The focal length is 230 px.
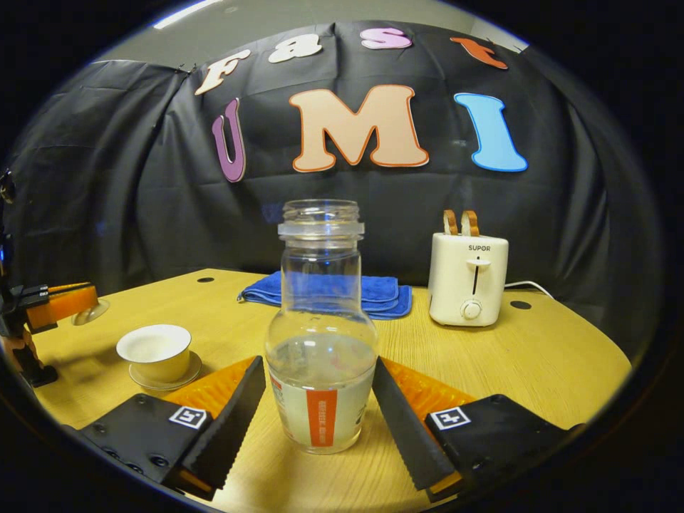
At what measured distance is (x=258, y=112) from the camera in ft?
1.962

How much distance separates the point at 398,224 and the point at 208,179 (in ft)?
2.258

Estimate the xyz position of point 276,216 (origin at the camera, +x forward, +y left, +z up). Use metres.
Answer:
(0.668, 0.198, 0.141)

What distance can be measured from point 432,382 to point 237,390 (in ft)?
0.350

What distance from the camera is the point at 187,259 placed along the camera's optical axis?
2.641ft

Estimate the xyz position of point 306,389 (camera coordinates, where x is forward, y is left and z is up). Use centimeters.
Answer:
(9.1, 1.6, -7.2)

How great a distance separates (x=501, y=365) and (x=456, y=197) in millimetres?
473

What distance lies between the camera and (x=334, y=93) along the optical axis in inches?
21.27

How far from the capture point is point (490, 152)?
18.48 inches

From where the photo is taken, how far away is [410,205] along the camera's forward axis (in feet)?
1.879

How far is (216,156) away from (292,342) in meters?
0.852

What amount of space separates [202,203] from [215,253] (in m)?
0.225

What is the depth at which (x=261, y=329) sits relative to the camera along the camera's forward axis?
0.348 meters

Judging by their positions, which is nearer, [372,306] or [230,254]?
[372,306]

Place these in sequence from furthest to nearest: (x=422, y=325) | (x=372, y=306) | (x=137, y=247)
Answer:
(x=137, y=247)
(x=372, y=306)
(x=422, y=325)

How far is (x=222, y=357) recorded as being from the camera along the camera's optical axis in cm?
25.0

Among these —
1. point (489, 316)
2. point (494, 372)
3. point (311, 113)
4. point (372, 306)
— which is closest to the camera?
point (494, 372)

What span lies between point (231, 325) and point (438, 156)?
66.1cm

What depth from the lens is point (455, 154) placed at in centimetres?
50.7

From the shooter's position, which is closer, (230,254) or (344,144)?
(344,144)

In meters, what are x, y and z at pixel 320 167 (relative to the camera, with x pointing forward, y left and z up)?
(0.604, 0.058, 0.287)

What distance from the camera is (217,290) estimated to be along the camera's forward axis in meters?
0.557

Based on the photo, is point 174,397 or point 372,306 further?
point 372,306
